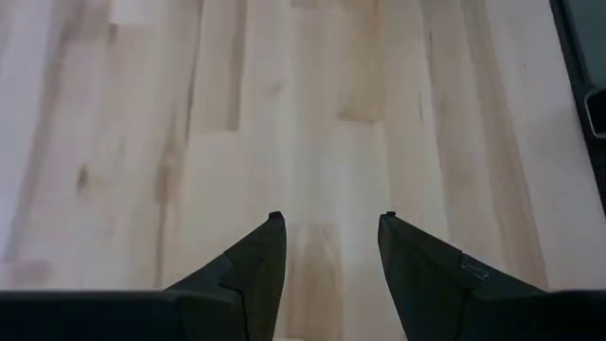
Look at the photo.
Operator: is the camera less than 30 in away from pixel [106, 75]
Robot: yes
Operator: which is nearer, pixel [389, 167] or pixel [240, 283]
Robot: pixel [240, 283]
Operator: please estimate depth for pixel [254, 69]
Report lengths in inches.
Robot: about 11.3 in
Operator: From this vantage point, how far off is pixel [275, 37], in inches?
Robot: about 11.7 in
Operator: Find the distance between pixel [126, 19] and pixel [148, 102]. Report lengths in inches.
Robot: about 3.8 in
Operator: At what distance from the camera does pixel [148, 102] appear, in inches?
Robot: about 10.8 in
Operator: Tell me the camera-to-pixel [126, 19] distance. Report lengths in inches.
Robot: about 11.6 in
